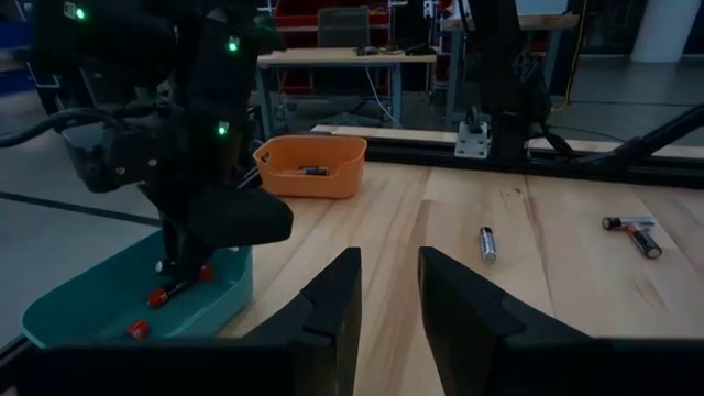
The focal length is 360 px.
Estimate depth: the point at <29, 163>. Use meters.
approximately 3.015 m
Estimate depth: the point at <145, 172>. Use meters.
approximately 0.225 m
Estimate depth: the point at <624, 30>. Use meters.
approximately 4.565 m
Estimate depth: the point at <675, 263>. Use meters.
approximately 0.351 m
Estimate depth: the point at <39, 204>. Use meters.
approximately 2.334 m
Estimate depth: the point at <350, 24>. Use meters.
approximately 3.143 m
